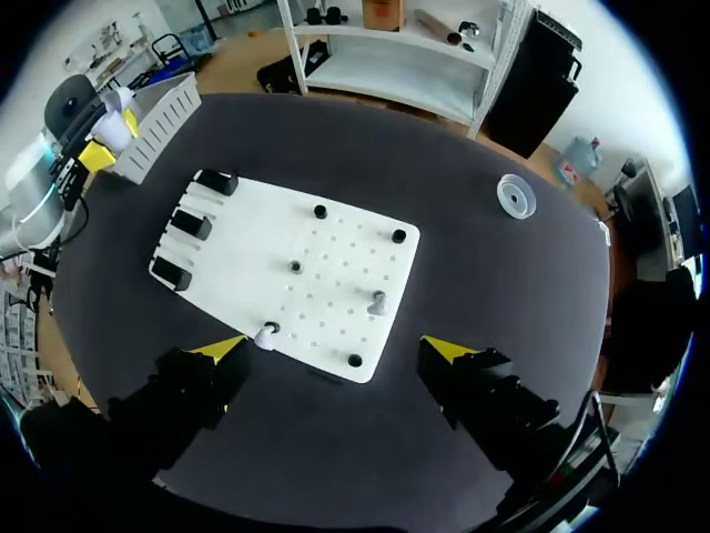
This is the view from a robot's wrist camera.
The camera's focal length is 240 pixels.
Q1. So how far away from us is the white board at (256,250) in this picture?
A1. 23.1 centimeters

Q2. What distance is there between the white board at (256,250) and the surface at (438,294)?
A2. 18.8 centimeters

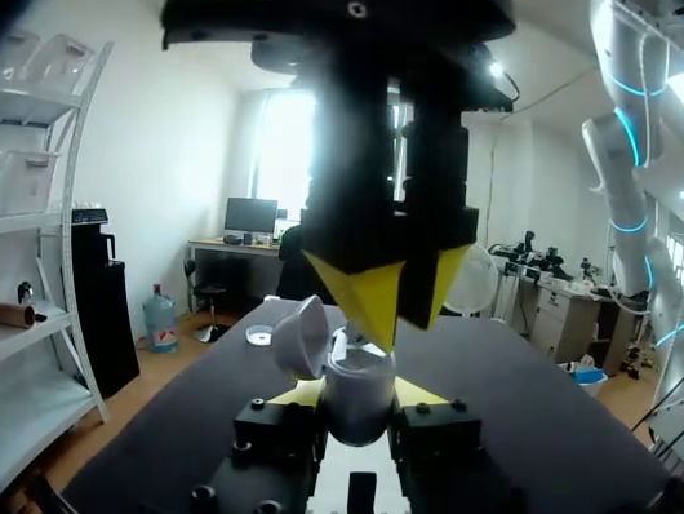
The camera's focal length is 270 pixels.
Q3. So how far away from us is the small white earbud at (342,345) in this picture?
A3. 9.5 centimeters

Q4. What distance is there between the surface at (247,118) and the pale grey earbud case at (358,410)?
A4. 343.8 centimeters

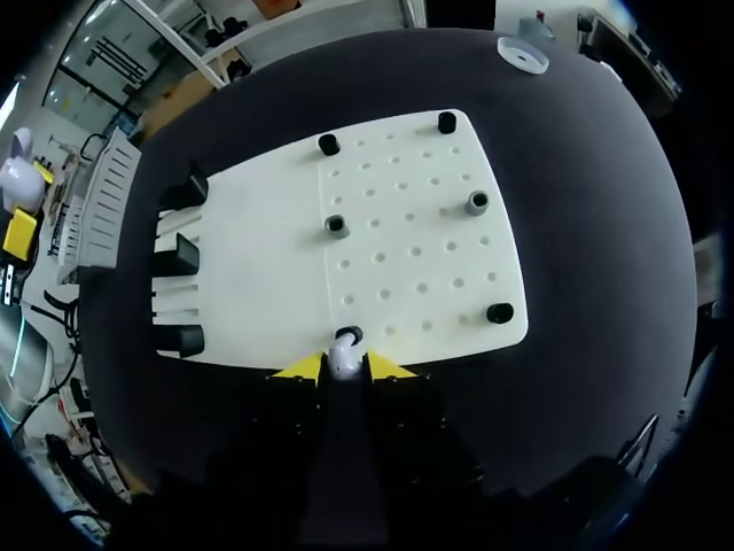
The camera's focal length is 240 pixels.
Q5. So how far away from us is the board at (401,230) in this picture?
A5. 13.5 centimeters

Q6. What distance is there between the small white earbud at (345,362) and the surface at (537,349)?
A6. 11.5 centimeters

